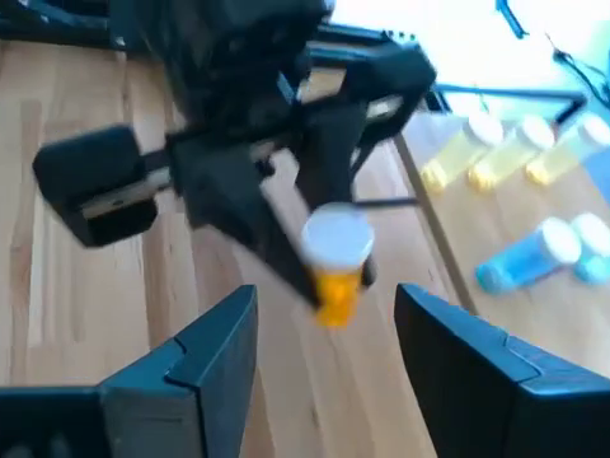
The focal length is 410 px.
Which side of the image has the blue bottle at (538, 255) in it, right or left?
=> right
If the blue bottle at (538, 255) is the target, is a rightward correction in the camera view the wrong move?
=> no
Say the white cap at (595, 234) is blown rightward. Does it drift toward the middle or the edge of the image?
=> the edge
